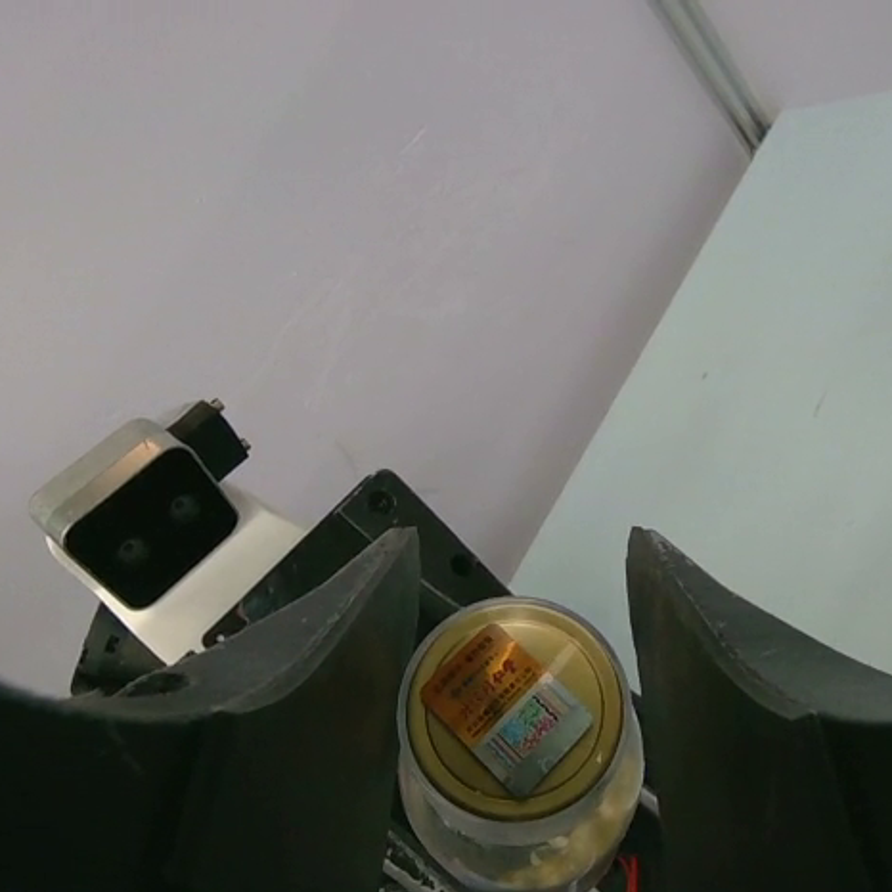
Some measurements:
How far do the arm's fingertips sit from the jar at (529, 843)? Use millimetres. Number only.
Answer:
53
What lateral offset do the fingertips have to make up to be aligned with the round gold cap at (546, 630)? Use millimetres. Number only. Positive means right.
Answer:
+5
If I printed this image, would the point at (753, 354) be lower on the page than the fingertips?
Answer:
no
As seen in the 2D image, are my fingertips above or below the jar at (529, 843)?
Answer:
above
